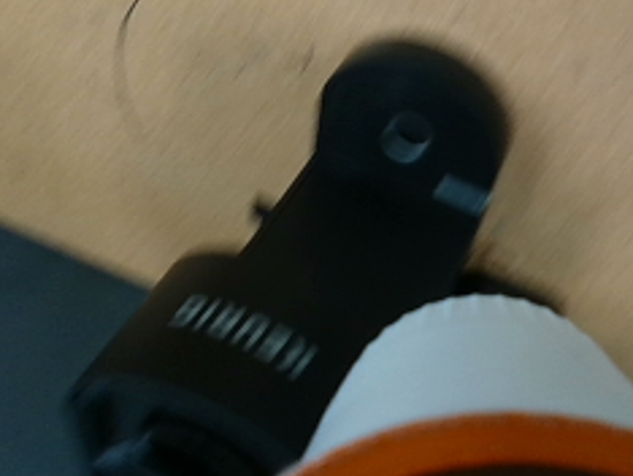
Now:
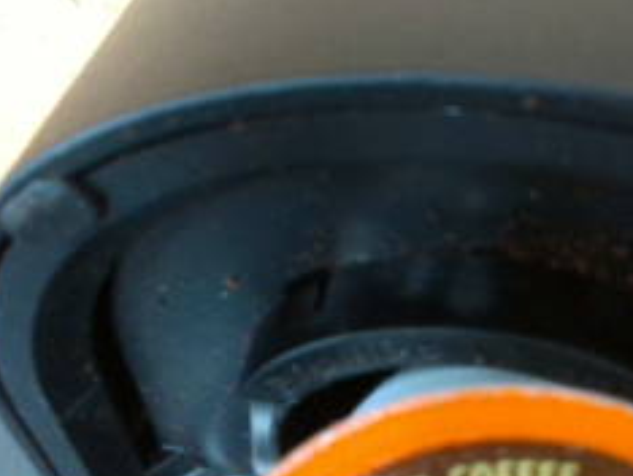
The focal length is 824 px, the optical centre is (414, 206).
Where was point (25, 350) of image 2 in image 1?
[75, 412]
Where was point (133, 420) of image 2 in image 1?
[98, 433]
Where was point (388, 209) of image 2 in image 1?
[171, 409]
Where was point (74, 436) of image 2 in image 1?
[79, 435]
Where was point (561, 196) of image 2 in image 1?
[206, 420]
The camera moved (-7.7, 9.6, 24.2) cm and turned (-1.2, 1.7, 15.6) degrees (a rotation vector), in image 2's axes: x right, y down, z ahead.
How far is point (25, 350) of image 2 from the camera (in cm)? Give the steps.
In image 1: (75, 412)
Lens distortion: small
With the camera's turn undone = (75, 412) rotated by (1.2, -1.7, -15.6) degrees = (115, 483)
Shift in y = 483 - 350 = 133 px
Pixels from centre = 483 - 206 = 277 px
Depth = (focal length · move down - pixels from centre · move ahead) / shift = (824 · 9.6 - 277 · 24.2) / 133 = (7910.4 - 6703.4) / 133 = 1207 / 133 = 9.1 cm
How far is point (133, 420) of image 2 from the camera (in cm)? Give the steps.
In image 1: (98, 433)
Lens distortion: small
With the camera's turn undone = (98, 433) rotated by (1.2, -1.7, -15.6) degrees = (143, 497)
Shift in y = 497 - 420 = 77 px
Pixels from centre = 497 - 206 = 291 px
Depth = (focal length · move down - pixels from centre · move ahead) / shift = (824 · 9.6 - 291 · 24.2) / 77 = (7910.4 - 7042.2) / 77 = 868.2 / 77 = 11.3 cm
